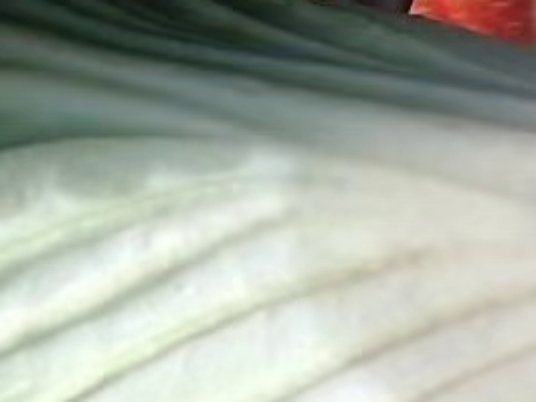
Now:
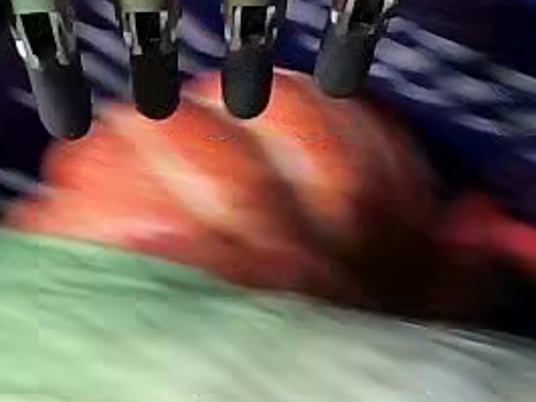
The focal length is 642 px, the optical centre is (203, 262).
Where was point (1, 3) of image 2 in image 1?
on the gripper
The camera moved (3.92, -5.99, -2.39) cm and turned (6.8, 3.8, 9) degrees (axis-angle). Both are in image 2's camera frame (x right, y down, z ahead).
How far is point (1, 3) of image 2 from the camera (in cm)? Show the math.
Same point in image 1: it moves with the camera, so can't triangulate
Estimated depth ≈ 6.8 cm
